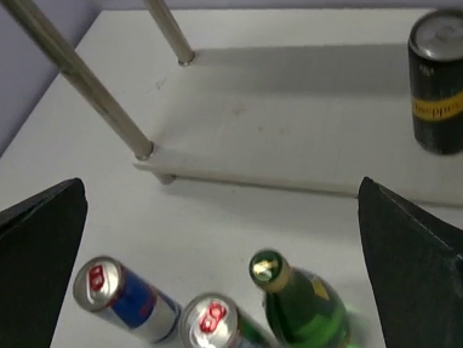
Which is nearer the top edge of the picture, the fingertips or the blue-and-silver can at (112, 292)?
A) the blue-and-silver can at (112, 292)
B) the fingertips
B) the fingertips

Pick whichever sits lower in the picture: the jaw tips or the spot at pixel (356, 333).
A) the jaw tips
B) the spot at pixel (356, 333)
B) the spot at pixel (356, 333)

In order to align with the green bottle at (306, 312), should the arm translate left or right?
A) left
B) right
B) right

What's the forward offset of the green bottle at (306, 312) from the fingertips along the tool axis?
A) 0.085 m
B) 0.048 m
B) 0.048 m

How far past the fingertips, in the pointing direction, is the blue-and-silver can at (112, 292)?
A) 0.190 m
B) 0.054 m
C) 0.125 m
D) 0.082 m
D) 0.082 m

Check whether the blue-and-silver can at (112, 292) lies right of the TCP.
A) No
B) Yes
A) No

